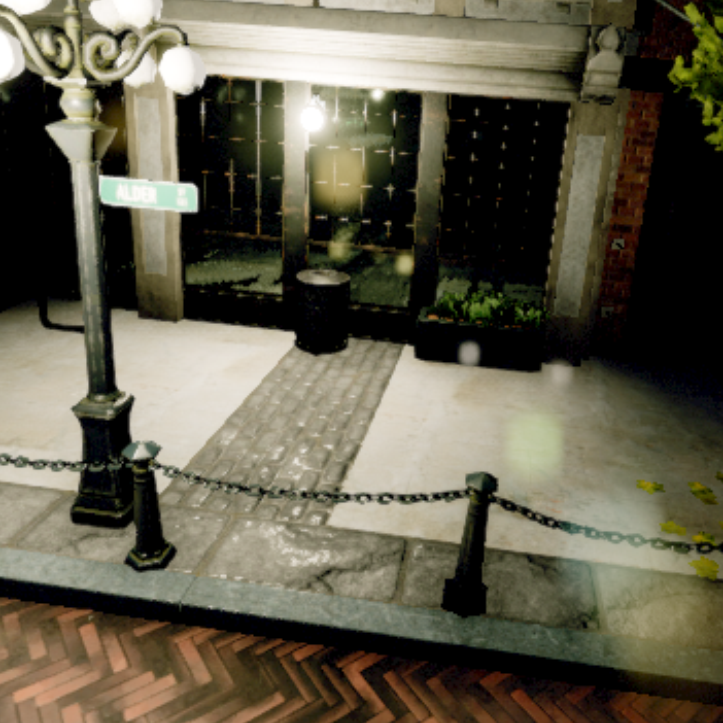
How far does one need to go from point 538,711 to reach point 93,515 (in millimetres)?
3068

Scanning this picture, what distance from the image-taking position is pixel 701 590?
4.23 m

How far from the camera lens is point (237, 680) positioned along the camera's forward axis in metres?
3.82

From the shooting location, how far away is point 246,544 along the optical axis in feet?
15.2

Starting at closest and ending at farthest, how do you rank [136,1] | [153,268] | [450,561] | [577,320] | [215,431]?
1. [136,1]
2. [450,561]
3. [215,431]
4. [577,320]
5. [153,268]

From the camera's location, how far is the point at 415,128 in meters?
7.19

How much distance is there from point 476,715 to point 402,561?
42.9 inches

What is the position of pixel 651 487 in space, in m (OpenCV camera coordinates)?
(2.37, 1.01, 5.24)

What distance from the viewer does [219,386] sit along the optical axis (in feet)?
22.6

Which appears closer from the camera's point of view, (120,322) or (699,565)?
(699,565)

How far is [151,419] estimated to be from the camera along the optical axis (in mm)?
6208

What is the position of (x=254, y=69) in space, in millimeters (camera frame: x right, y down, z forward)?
(-1151, -3221, 7121)

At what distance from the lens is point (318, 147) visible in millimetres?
7515

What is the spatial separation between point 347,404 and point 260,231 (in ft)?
8.89

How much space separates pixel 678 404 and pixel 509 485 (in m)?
2.68

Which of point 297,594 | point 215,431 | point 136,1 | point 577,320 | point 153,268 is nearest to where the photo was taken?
point 136,1

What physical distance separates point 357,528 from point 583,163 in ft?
15.1

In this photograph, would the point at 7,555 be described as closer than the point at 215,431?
Yes

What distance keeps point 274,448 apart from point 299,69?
409cm

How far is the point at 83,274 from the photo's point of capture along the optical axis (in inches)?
167

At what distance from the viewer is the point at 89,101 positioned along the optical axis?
384 cm

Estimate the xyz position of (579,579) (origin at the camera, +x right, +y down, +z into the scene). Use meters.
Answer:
(1.44, 1.41, 4.32)

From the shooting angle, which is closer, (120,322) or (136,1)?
(136,1)
